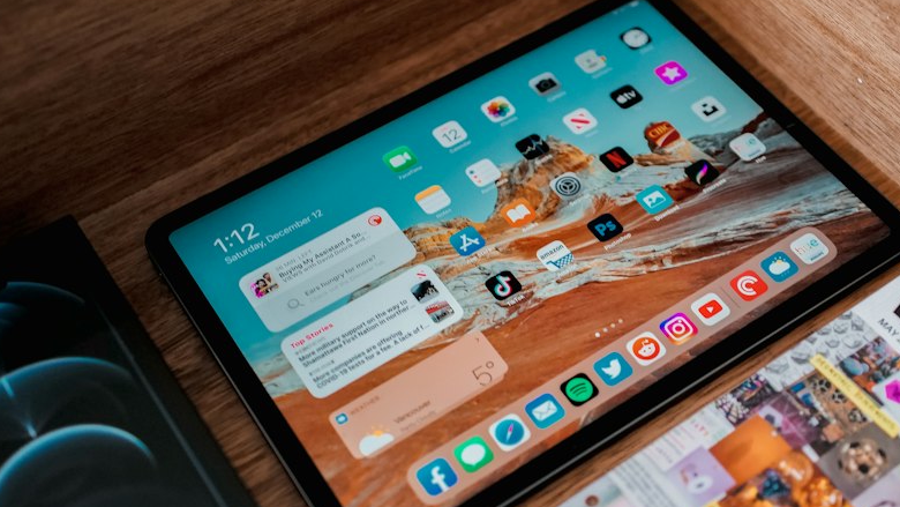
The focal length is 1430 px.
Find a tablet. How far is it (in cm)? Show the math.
Pixel: (515, 269)
Edge pixels: (238, 390), (820, 142)
Span in pixels = √((820 − 238)² + (390 − 142)²) = 633 px
Real span ≈ 24.3 cm
Depth = focal length × real span ÷ span in pixels = 1430 × 24.3 ÷ 633 = 54.9 cm
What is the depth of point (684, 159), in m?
0.566
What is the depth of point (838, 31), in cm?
54.6
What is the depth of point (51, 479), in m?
0.492
